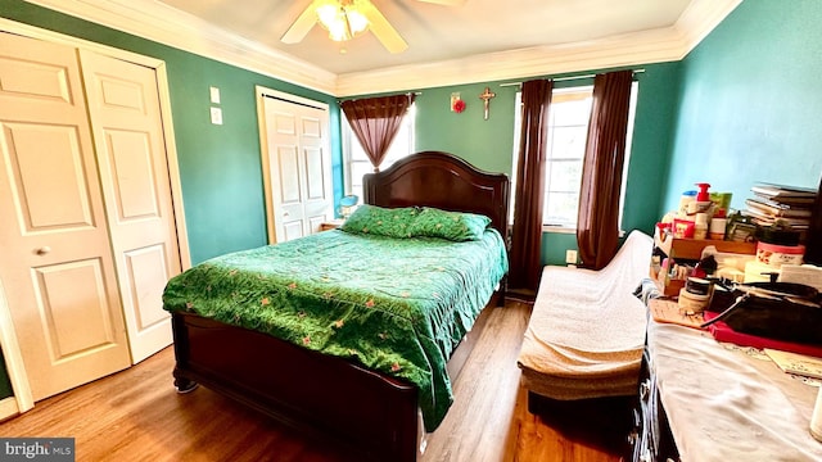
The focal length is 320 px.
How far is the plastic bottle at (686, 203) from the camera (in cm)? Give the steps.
Endpoints: (689, 190), (684, 217)
Physical span ≈ 10.9 cm
Apparent span = √((689 − 684)² + (217 − 190)²) = 27 px
Distance from the camera = focal length × physical span / apparent span = 320 × 10.9 / 27 = 129.2 cm
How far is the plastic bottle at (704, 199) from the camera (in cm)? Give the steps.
Endpoints: (702, 182), (704, 211)
Physical span ≈ 11.1 cm
Apparent span = √((704 − 702)² + (211 − 182)²) = 29 px
Distance from the camera = focal length × physical span / apparent span = 320 × 11.1 / 29 = 122.5 cm
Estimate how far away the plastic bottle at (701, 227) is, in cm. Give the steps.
Endpoints: (702, 212), (700, 239)
Physical span ≈ 10.2 cm
Apparent span = √((702 − 700)² + (239 − 212)²) = 27 px
Distance from the camera = focal length × physical span / apparent span = 320 × 10.2 / 27 = 120.9 cm
